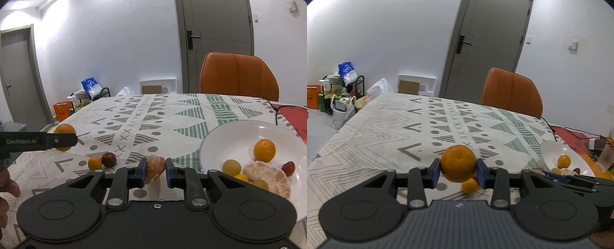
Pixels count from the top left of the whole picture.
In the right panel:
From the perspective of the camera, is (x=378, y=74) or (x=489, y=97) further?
(x=378, y=74)

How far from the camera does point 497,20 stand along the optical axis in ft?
4.306

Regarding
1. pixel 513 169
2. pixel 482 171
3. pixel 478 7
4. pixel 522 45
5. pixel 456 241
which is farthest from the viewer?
pixel 522 45

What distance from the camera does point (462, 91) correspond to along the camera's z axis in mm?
1739

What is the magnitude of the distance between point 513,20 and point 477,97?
3.784 feet

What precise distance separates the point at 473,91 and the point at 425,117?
148.0cm

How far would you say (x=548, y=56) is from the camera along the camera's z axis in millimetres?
1091

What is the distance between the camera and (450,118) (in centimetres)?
39.7

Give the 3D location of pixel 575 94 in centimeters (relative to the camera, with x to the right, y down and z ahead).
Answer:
(90.2, -26.2, 80.9)

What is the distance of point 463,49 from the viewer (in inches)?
57.91

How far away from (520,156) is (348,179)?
1.145ft

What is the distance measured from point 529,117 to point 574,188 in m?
0.534

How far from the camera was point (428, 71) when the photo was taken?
5.094 ft

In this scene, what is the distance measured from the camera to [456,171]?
0.127m

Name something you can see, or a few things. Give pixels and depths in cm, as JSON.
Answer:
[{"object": "counter", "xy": [384, 130], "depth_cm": 28.1}]

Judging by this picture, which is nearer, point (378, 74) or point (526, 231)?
point (526, 231)

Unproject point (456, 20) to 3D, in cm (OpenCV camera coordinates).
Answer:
(-3.2, -121.5, 127.2)

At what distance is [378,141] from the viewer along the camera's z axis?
24.4 cm
